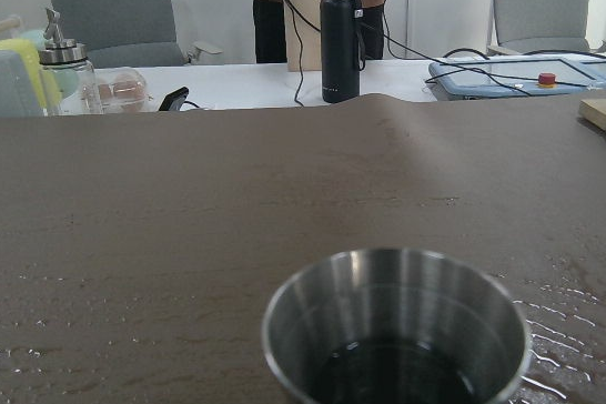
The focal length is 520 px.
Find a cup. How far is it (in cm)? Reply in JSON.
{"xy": [384, 337], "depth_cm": 11.7}
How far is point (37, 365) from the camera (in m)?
0.24
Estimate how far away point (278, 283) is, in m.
0.29
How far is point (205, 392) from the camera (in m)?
0.22
